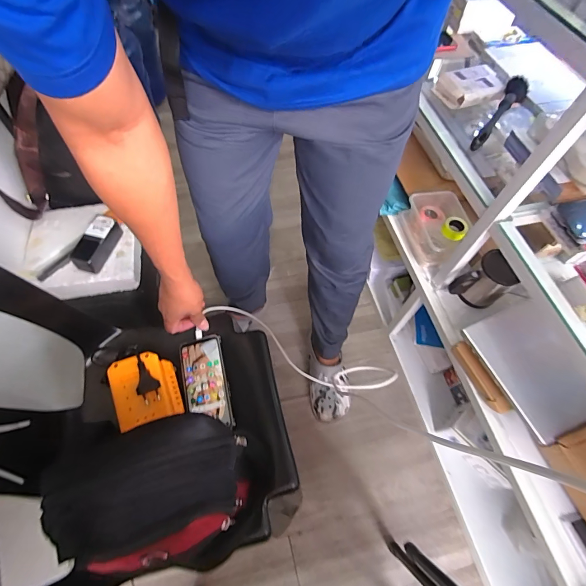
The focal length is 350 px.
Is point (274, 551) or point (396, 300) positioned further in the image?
point (396, 300)

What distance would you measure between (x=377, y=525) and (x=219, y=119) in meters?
0.946

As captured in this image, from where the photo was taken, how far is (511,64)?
86.5 centimetres

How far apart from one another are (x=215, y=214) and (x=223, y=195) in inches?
1.58

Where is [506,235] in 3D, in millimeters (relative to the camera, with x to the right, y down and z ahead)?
(360, -99, 621)

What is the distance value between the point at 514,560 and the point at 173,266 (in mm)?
991

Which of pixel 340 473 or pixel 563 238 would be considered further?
pixel 340 473

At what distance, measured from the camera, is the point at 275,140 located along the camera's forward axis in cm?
58.0

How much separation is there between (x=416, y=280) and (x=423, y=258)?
0.058m

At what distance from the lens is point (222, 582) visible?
0.794 metres

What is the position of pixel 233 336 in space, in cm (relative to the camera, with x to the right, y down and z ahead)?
(-11.9, 8.6, 68.7)

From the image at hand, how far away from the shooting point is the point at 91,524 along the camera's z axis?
1.106 ft

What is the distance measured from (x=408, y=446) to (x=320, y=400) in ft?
0.874

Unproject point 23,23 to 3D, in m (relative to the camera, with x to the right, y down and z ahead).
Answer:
(-0.164, -0.164, 0.201)

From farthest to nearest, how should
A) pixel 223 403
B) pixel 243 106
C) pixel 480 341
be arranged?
pixel 480 341 > pixel 223 403 > pixel 243 106

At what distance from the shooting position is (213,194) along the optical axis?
0.583 metres

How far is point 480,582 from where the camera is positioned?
2.750 feet

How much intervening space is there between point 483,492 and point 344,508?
33.9 centimetres

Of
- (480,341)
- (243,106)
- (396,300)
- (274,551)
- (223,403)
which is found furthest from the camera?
(396,300)

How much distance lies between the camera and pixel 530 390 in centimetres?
65.6

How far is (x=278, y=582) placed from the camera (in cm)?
81.3

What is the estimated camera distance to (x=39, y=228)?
81.0cm
